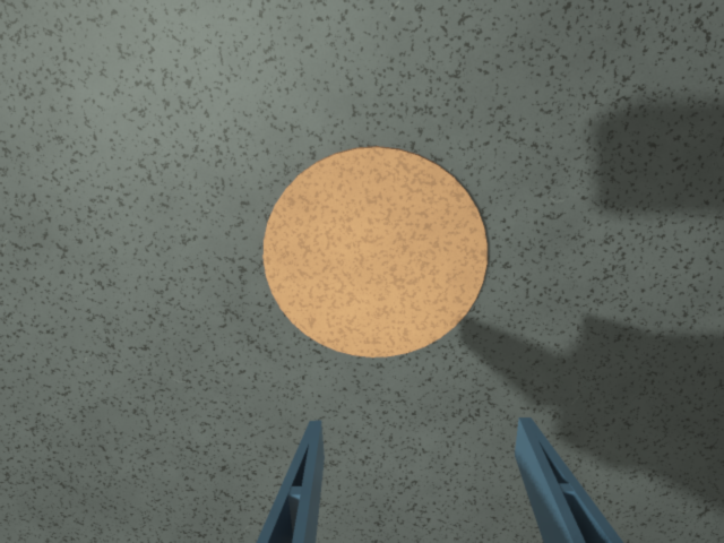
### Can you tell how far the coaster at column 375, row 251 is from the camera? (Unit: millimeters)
Roughly 220 millimeters.

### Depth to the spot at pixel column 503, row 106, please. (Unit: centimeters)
The depth is 19.9 centimeters.

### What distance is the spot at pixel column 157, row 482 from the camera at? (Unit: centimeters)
About 28.1 centimeters from the camera.

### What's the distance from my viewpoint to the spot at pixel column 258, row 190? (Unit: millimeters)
215 millimeters or so.

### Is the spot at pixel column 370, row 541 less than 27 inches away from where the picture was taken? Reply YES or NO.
YES

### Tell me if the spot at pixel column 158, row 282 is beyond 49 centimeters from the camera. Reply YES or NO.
NO

